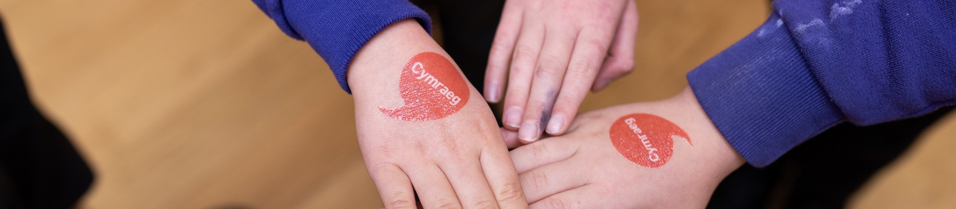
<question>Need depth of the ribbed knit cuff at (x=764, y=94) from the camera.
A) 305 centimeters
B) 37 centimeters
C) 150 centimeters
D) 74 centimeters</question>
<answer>B</answer>
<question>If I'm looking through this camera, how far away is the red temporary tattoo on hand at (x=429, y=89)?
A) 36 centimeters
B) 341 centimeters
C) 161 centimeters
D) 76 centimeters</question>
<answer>A</answer>
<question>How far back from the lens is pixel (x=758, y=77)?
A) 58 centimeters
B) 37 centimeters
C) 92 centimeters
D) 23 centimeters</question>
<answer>B</answer>
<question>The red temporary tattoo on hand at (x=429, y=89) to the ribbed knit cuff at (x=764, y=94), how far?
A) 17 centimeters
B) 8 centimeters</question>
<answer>A</answer>
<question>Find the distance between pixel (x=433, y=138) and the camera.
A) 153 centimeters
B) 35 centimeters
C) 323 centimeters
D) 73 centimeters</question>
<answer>B</answer>
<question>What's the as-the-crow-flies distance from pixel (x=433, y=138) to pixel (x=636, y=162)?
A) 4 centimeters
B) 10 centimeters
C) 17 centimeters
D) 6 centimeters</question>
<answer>B</answer>
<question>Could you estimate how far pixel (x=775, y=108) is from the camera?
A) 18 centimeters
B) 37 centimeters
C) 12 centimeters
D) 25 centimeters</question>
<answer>B</answer>
